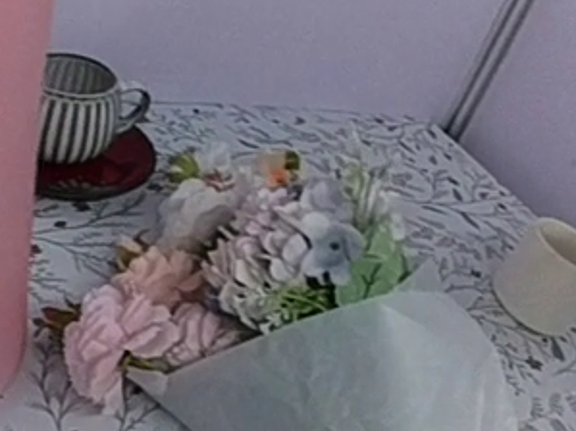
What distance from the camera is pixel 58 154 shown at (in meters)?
0.526

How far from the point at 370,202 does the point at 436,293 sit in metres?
0.098

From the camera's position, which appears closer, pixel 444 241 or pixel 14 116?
pixel 14 116

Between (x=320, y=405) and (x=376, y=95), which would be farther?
(x=376, y=95)

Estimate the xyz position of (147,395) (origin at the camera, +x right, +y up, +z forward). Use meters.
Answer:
(-0.091, -0.115, 0.405)

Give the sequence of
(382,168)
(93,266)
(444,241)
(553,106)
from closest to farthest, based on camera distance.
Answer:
(93,266)
(444,241)
(382,168)
(553,106)

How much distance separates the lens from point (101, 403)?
1.259ft

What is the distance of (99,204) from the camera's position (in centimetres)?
54.5

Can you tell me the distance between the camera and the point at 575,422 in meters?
0.531

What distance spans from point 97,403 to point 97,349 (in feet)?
0.225

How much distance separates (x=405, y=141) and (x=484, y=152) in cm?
18.9

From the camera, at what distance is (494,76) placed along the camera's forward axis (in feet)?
3.209

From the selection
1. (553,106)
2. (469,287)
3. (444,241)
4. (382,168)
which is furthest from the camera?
(553,106)

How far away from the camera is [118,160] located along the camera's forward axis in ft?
1.928

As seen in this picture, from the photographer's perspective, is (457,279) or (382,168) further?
(382,168)

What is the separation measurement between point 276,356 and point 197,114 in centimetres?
43.8

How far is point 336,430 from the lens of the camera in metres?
0.341

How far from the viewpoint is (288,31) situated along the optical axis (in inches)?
29.97

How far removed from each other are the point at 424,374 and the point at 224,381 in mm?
115

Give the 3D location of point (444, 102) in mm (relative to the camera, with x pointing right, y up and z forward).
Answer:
(243, 178, 1001)

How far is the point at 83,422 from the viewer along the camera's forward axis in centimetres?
37.0

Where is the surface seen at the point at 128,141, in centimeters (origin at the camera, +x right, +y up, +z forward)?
(-15.1, 7.1, 60.9)

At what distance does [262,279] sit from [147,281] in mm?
91
